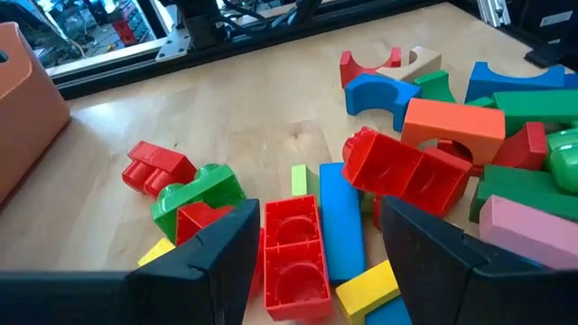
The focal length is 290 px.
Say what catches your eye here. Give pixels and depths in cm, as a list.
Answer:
- blue bar (341, 230): 17.0 cm
- red brick (293, 248): 15.2 cm

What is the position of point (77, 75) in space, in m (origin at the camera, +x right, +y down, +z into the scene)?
(-0.354, -0.149, 0.479)

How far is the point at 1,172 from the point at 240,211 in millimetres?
344

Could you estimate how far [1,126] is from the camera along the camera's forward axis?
29.8cm

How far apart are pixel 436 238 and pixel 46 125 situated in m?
0.447

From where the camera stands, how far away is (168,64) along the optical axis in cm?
44.0

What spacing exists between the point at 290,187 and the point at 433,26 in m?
0.309

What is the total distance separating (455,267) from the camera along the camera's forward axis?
64 millimetres

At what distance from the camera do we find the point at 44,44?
3275 mm

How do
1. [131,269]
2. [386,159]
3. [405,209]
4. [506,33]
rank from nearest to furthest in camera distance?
[405,209] < [386,159] < [131,269] < [506,33]

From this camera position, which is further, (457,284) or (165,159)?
(165,159)

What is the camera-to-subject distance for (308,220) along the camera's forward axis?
0.169 meters

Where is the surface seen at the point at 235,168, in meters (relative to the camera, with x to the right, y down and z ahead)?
(-0.051, 0.002, 0.263)

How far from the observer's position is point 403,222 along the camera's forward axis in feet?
0.285

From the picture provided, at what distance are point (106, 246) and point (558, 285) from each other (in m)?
0.268

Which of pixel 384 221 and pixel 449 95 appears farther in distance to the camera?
pixel 449 95

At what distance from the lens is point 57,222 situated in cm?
26.3

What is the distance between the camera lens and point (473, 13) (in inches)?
15.08
